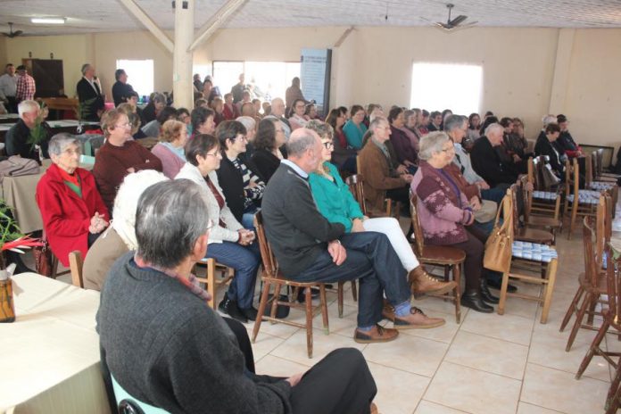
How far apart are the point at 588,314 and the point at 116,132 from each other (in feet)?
10.9

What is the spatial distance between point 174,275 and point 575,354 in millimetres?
2512

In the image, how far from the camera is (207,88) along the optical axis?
9.53m

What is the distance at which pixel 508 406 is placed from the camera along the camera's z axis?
2.42 m

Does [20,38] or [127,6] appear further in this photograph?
[20,38]

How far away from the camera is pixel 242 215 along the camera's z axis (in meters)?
3.51

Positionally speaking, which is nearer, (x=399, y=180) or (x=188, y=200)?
(x=188, y=200)

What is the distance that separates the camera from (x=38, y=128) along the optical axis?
4.70 metres

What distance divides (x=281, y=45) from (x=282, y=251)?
10.1m

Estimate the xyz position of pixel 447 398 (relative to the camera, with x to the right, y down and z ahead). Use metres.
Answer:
(0.64, 0.90, 2.46)

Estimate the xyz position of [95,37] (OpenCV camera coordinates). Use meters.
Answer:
(-6.18, -4.90, 15.17)

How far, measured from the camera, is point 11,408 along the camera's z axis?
122cm

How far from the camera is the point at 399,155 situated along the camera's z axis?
6133mm

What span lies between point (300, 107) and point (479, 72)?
189 inches

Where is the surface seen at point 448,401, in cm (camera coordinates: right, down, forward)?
(64, 90, 244)

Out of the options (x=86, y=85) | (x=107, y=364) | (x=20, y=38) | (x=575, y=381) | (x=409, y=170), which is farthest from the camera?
(x=20, y=38)

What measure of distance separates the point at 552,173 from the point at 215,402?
5392 mm

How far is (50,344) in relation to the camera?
150cm

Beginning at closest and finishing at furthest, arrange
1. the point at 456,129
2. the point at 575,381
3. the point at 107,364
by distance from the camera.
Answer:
1. the point at 107,364
2. the point at 575,381
3. the point at 456,129

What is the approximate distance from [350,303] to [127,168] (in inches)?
72.0

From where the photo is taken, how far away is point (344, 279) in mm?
2803

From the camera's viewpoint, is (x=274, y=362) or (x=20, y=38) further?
(x=20, y=38)

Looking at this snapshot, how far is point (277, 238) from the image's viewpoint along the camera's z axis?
271 cm
